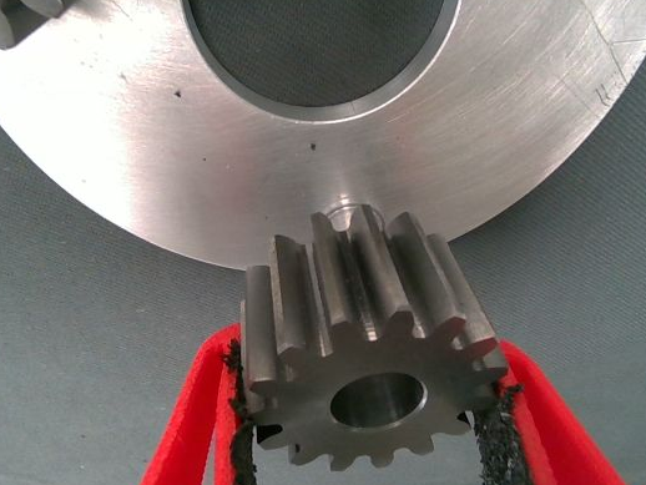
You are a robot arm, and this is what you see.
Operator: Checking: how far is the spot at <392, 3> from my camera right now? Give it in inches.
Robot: 3.6 inches
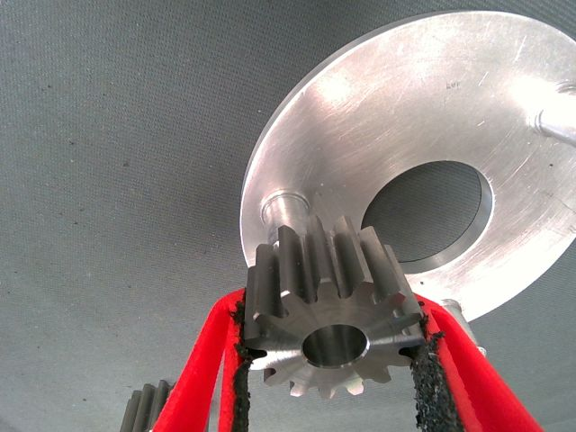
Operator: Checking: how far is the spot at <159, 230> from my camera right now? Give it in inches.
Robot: 4.9 inches
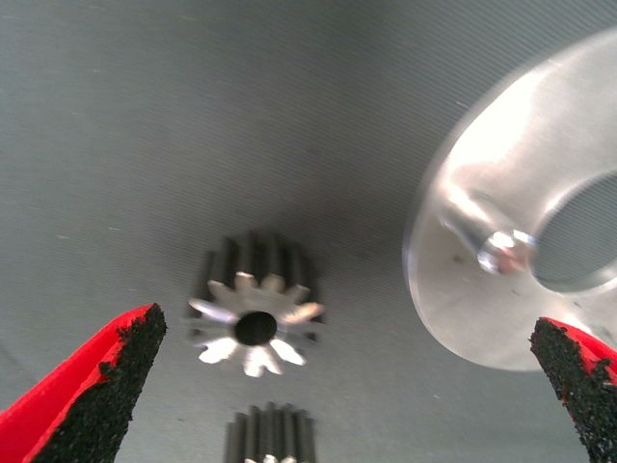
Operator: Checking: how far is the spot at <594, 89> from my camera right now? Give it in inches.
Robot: 4.1 inches
